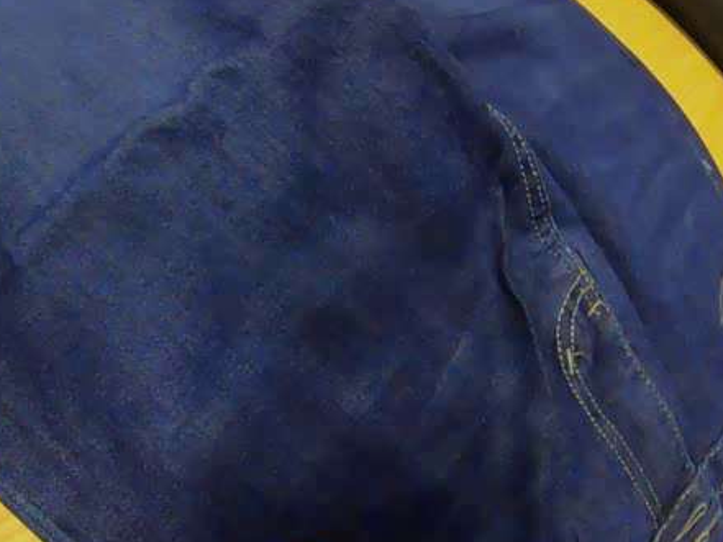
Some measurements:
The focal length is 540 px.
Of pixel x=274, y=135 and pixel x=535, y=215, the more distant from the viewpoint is pixel x=535, y=215.
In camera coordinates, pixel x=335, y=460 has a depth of 0.133 meters.
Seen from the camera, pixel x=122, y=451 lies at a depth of 0.114 meters.
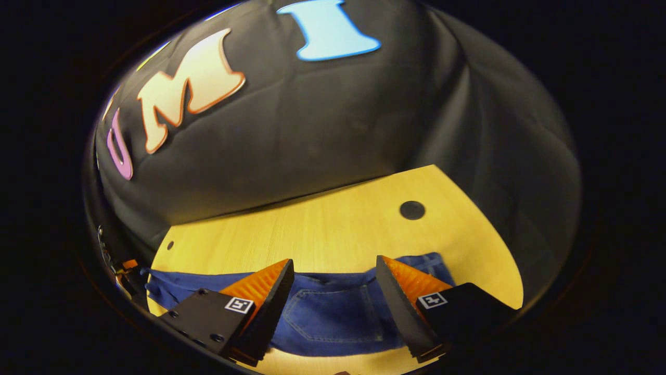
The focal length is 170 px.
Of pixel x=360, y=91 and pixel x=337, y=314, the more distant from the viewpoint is pixel x=360, y=91.
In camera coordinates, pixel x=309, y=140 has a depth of 0.331 meters.
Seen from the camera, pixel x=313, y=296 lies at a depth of 0.203 meters.
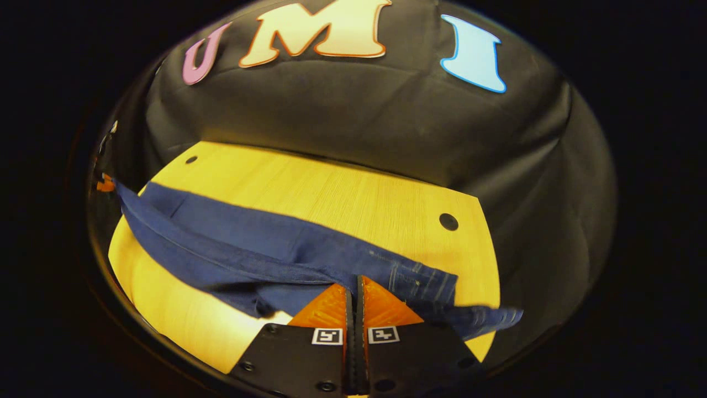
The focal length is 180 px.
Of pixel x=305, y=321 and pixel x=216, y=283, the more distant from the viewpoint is pixel x=216, y=283.
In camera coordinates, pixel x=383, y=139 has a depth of 0.390 meters.
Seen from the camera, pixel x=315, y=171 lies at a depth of 0.458 meters.
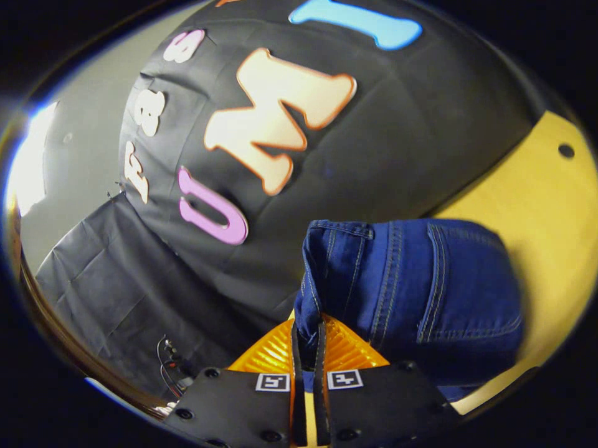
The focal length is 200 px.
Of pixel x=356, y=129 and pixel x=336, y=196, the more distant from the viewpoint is pixel x=336, y=196.
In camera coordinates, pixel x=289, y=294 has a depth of 0.793 meters.
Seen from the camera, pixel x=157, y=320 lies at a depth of 0.666 meters.
